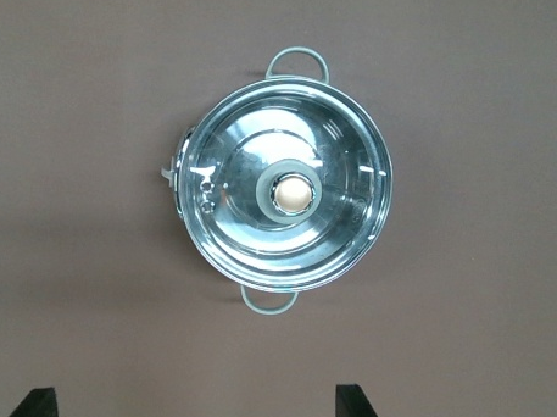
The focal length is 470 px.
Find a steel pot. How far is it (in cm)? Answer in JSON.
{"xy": [280, 177], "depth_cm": 48.3}
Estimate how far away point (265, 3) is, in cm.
61.9
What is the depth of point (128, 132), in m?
0.640
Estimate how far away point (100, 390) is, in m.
0.701
